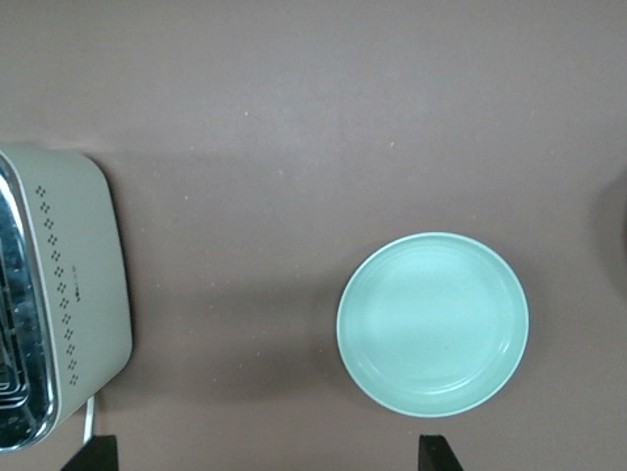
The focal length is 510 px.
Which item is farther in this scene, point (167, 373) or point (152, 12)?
point (167, 373)

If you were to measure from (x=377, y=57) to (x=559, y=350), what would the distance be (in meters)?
0.371

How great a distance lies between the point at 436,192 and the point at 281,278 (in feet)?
0.620

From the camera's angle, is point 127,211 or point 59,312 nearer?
point 59,312

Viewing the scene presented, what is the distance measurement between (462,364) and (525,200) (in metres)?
0.188

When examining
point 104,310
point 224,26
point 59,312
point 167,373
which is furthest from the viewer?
point 167,373

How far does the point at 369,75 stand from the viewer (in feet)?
1.741

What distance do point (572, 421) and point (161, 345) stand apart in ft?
1.530

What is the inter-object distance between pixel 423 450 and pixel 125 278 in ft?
1.505

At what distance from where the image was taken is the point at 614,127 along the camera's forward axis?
529 millimetres

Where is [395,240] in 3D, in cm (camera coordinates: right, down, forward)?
(8.3, 0.6, 52.0)

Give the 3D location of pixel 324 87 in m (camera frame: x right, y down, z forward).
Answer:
(0.011, -0.153, 0.533)

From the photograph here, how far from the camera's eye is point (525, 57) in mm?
525

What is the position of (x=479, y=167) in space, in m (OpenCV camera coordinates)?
(0.173, -0.071, 0.537)

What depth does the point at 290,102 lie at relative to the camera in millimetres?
535

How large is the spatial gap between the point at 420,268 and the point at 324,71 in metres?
0.229

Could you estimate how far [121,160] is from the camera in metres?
0.545

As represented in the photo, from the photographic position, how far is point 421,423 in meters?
0.566

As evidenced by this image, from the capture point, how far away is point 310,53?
0.530 meters

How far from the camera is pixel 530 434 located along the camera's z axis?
0.563m

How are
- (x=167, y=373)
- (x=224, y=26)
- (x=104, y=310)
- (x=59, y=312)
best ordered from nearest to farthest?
(x=59, y=312) < (x=104, y=310) < (x=224, y=26) < (x=167, y=373)

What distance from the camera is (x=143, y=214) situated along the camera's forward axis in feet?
1.805

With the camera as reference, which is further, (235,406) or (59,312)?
(235,406)
